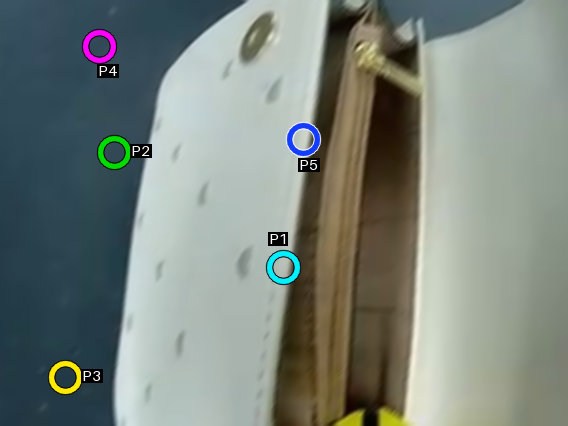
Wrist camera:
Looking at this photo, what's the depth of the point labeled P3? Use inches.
Along the camera's viewing axis, the point labeled P3 is 6.8 inches out.
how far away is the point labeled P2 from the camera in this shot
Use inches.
From where the picture was taken, the point labeled P2 is about 8.1 inches away.
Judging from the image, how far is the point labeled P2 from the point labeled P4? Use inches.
The point labeled P2 and the point labeled P4 are 2.8 inches apart.
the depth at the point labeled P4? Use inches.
The range from the camera to the point labeled P4 is 8.4 inches.
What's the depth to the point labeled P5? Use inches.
The z-distance from the camera to the point labeled P5 is 3.9 inches.
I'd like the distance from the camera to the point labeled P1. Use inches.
The point labeled P1 has a depth from the camera of 3.8 inches.
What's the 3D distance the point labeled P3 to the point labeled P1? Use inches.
Measured point to point, the point labeled P3 and the point labeled P1 are 6.1 inches apart.
